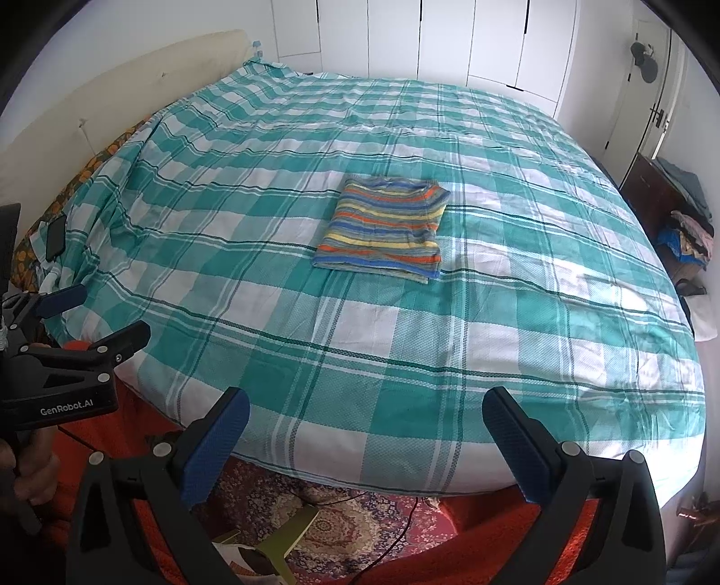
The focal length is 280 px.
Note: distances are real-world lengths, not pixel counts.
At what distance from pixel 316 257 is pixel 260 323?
13.9 centimetres

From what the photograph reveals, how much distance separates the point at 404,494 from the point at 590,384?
0.31 meters

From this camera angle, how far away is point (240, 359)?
34.4cm

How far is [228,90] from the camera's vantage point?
83.0 centimetres

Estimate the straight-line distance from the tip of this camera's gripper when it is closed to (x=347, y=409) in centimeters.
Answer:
18.7

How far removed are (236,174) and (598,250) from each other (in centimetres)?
89.5

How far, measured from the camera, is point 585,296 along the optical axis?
381 mm

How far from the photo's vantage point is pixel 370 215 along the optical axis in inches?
18.87

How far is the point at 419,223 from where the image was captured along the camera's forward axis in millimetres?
463

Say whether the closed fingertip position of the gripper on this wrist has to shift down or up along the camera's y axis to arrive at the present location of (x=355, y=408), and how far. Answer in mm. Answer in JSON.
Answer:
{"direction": "down", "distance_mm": 76}

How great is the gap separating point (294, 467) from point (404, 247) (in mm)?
356

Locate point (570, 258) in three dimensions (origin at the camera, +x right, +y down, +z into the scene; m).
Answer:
(0.404, -0.099, 0.425)

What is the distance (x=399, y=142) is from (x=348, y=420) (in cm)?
71.2

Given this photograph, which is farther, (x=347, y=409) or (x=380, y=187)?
(x=380, y=187)

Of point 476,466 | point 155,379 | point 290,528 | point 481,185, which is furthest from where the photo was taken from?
point 481,185

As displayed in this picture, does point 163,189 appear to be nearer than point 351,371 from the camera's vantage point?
No

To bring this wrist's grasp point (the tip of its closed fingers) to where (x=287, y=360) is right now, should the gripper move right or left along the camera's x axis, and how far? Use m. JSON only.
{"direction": "left", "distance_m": 0.099}

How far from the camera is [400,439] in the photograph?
0.27 metres

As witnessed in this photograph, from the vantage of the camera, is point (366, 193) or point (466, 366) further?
point (366, 193)

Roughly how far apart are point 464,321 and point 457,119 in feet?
2.84

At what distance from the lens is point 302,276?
421mm

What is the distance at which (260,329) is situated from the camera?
370 mm

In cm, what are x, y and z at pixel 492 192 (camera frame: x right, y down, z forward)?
(28.8, -26.0, 53.3)

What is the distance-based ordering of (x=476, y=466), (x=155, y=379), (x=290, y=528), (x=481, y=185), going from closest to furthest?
(x=476, y=466)
(x=155, y=379)
(x=290, y=528)
(x=481, y=185)

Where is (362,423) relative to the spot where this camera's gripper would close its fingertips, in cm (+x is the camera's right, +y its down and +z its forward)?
(-0.2, 8.9, 15.6)

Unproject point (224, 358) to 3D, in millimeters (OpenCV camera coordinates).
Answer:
(-191, 68, 344)

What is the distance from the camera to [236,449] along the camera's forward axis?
0.936ft
